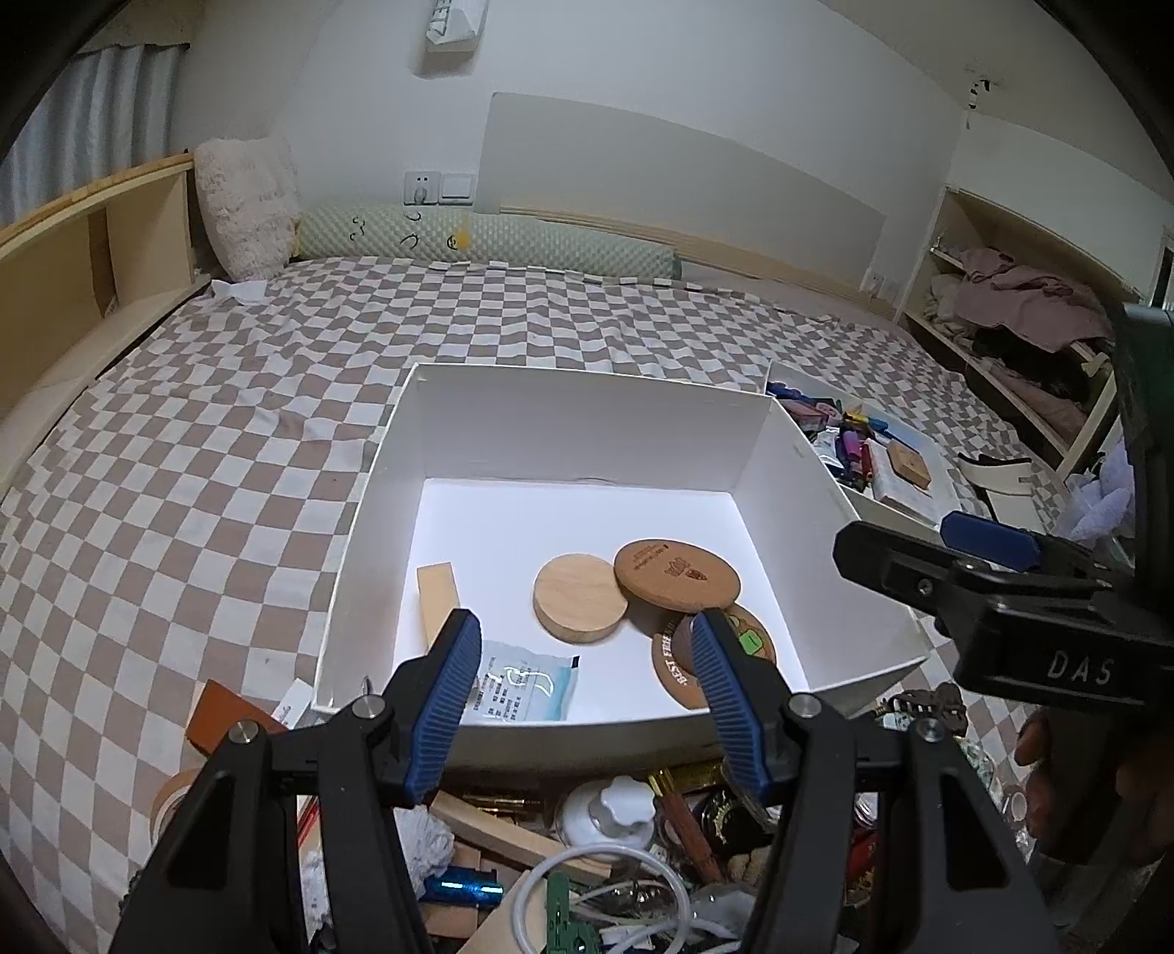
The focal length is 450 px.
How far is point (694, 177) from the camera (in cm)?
88.0
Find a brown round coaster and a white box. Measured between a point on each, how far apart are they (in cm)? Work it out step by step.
Brown round coaster: at (674, 574), depth ~ 31.9 cm
White box: at (499, 472), depth ~ 39.3 cm
Difference in the image plane ~ 16.1 cm
Depth difference = 39.3 - 31.9 = 7.4 cm
Distance = sqrt(difference in the image plane**2 + depth difference**2) = sqrt(16.1**2 + 7.4**2) = 17.7 cm
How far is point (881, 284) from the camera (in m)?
1.125
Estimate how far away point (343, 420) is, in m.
0.421
